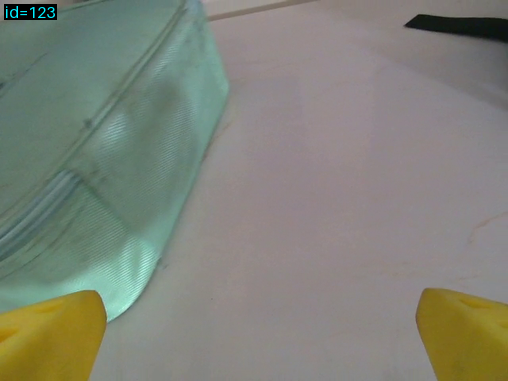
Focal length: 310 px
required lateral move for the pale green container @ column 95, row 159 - left
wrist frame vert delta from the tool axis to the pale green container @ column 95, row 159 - 0.021 m up
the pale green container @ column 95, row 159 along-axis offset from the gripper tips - 0.071 m
